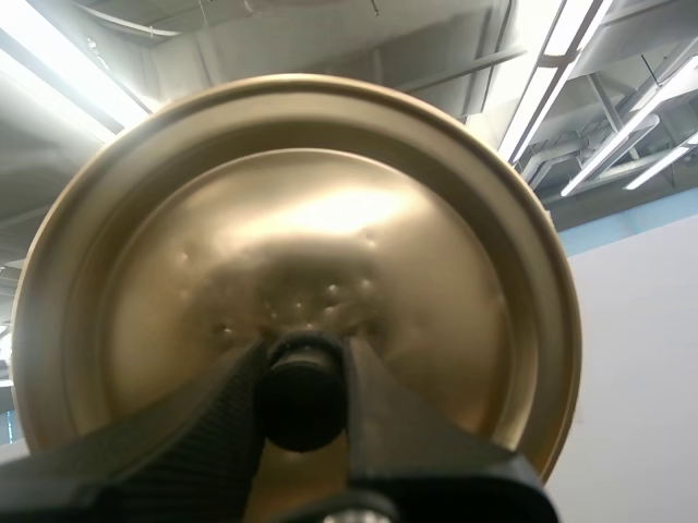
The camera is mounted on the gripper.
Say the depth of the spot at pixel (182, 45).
~7.0 ft
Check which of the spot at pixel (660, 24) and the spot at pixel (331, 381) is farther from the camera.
the spot at pixel (660, 24)
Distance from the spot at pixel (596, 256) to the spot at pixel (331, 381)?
~1.6 ft
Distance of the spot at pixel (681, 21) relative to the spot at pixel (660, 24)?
~0.4 ft
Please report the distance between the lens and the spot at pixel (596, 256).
~1.6 ft
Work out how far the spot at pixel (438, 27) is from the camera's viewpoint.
~7.4 ft
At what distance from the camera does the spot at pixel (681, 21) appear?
~7.8 ft
